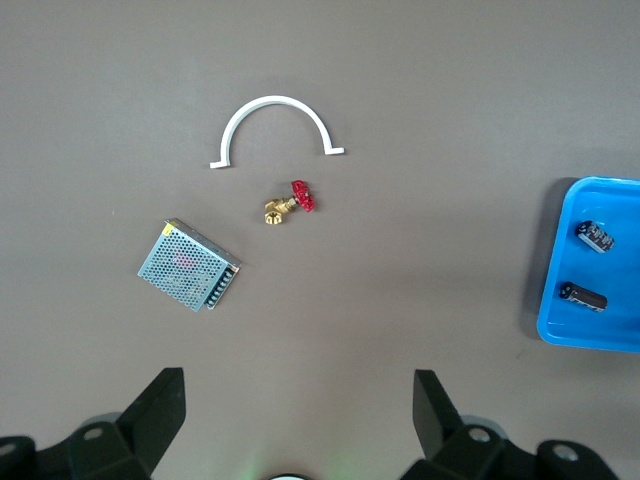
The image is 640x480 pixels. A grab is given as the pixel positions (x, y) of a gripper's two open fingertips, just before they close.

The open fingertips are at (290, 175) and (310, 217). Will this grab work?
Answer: Yes

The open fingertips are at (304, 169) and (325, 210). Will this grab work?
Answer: No

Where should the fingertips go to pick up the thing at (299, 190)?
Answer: [[293, 200], [315, 189]]

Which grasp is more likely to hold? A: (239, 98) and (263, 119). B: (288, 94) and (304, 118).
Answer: A

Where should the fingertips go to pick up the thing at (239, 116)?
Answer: [[269, 90], [272, 112]]

